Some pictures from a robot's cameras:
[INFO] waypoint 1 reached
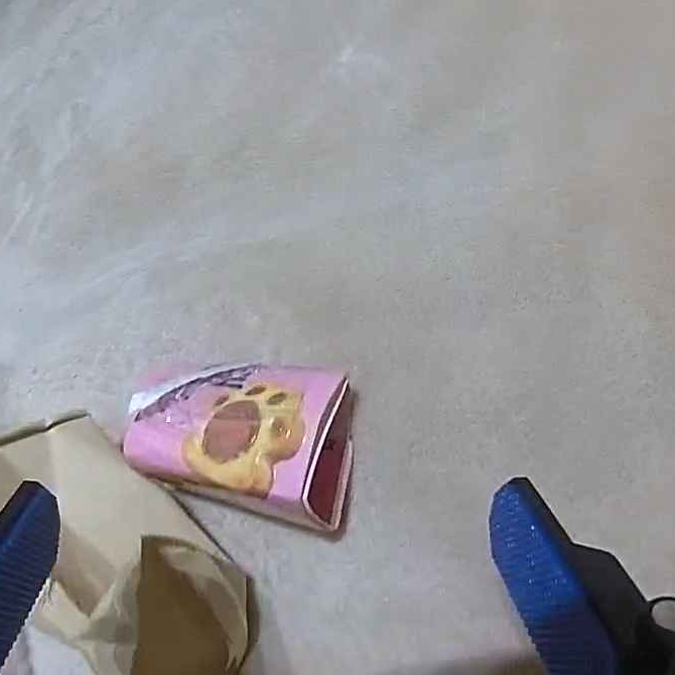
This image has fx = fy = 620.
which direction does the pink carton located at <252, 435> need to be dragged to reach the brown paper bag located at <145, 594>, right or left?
Left
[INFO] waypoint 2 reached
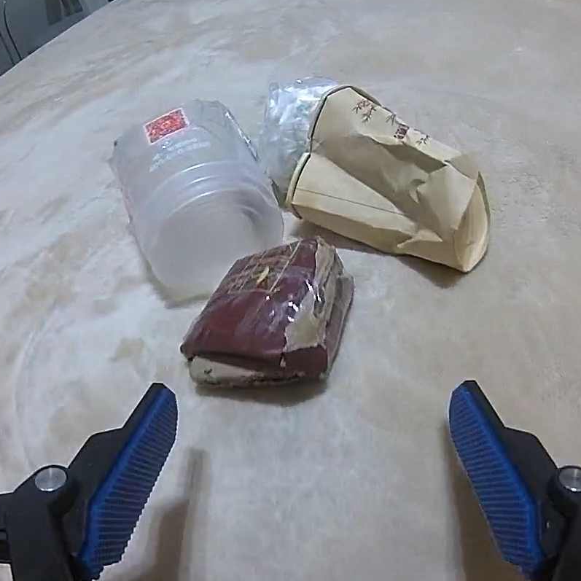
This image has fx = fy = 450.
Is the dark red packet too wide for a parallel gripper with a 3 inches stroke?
No
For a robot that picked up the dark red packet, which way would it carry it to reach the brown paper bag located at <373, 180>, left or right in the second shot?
Right
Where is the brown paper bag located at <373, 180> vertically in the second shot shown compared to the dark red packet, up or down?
Up
